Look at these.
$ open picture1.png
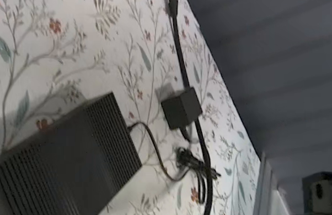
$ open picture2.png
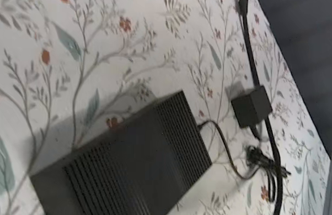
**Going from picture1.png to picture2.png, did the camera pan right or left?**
left

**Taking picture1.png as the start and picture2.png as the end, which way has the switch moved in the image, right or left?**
right

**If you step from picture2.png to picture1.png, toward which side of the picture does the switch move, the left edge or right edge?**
left edge

